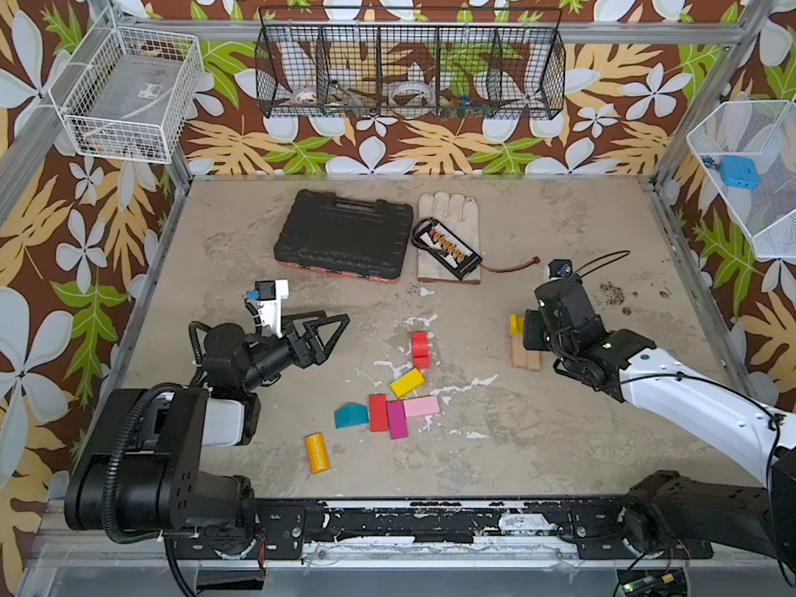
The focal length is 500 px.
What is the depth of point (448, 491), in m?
0.797
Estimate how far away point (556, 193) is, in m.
1.208
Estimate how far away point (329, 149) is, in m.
1.201
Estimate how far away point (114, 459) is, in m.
0.419
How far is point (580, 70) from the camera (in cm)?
102.7
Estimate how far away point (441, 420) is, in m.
0.863
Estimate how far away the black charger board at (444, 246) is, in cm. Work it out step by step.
True span ≈ 16.1 cm
Edge pixels: (415, 224), (474, 269)
Span in the image = √((474 - 415)² + (269 - 224)²) = 74 px
Distance from the camera = focal length · true span / span in the image = 500 · 16.1 / 74 = 108.8 cm
